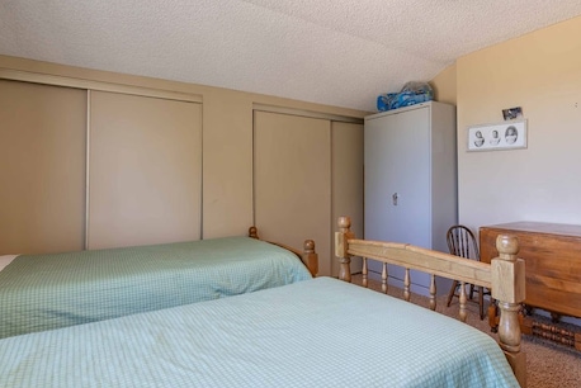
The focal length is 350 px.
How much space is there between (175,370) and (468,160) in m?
2.95

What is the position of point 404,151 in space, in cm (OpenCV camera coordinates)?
(114, -43, 334)

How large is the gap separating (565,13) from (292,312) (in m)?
2.74

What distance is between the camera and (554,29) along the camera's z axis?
7.83 feet

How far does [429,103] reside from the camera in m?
3.07

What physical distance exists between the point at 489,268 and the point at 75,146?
2.83 m

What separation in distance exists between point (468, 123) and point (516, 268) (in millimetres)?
2317

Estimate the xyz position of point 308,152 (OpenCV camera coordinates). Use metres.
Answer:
(0.22, -0.45, 3.75)

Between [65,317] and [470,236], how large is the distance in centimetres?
290

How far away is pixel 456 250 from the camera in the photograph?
117 inches

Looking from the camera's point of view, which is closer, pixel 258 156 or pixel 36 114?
pixel 36 114

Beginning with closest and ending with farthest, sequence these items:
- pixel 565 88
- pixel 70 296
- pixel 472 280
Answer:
1. pixel 472 280
2. pixel 70 296
3. pixel 565 88

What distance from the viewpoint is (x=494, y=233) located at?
7.54ft

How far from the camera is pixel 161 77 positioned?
2929 millimetres

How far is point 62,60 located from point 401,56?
8.91ft

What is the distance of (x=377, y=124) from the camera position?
12.0 ft

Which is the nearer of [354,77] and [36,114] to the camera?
[36,114]

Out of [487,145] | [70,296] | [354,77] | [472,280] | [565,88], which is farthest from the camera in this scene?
[354,77]

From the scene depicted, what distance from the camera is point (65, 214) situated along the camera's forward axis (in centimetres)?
274

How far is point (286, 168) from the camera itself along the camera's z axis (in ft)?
11.9

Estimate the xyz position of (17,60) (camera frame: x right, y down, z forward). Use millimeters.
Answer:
(-1810, -905, 2499)

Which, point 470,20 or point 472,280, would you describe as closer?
point 472,280

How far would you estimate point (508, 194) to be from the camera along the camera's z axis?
2.75 m
